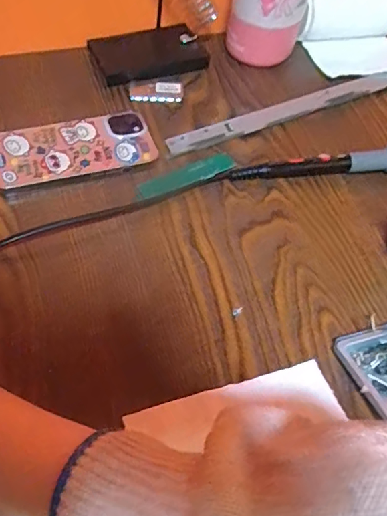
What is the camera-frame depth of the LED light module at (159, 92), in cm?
47.0
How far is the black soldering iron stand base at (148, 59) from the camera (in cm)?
49.7
